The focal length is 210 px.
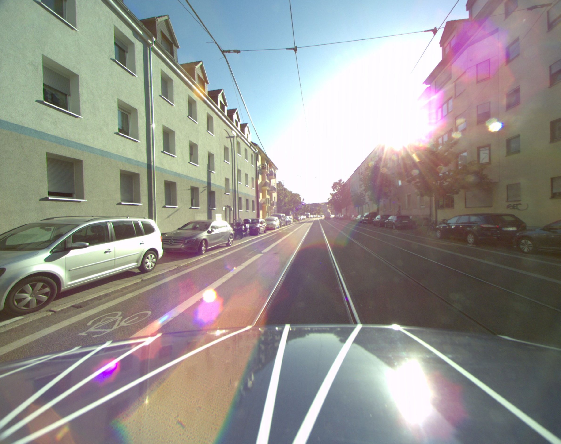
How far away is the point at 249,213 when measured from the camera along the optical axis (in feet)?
88.1

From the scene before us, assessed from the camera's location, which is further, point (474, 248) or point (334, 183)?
point (334, 183)

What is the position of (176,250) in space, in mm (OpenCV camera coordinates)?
(-4042, 1100, 8528)

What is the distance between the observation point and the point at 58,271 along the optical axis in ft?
13.9

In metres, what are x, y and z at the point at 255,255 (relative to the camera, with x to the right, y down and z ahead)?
(-1.09, 1.47, 9.51)

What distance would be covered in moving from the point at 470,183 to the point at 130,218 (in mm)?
20048

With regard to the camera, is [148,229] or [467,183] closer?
[148,229]

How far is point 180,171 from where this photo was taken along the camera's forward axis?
534 inches

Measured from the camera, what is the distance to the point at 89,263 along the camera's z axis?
15.7ft

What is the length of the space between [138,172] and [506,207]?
20652mm

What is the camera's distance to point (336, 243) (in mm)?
11992

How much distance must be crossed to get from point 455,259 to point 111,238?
10.6m

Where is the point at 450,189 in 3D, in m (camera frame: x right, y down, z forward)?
(11.53, -2.18, 13.94)

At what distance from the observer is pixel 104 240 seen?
526 centimetres

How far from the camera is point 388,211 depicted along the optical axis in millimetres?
34055

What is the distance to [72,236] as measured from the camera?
4629 millimetres

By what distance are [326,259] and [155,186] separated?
31.6 feet

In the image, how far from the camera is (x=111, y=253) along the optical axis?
528cm

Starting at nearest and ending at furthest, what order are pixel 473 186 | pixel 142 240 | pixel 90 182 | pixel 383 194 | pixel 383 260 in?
pixel 142 240 → pixel 383 260 → pixel 90 182 → pixel 473 186 → pixel 383 194

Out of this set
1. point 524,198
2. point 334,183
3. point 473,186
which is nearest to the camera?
point 524,198

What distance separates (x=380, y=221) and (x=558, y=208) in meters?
15.7

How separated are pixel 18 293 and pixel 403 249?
11565 millimetres

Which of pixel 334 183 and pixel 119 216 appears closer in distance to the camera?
pixel 119 216
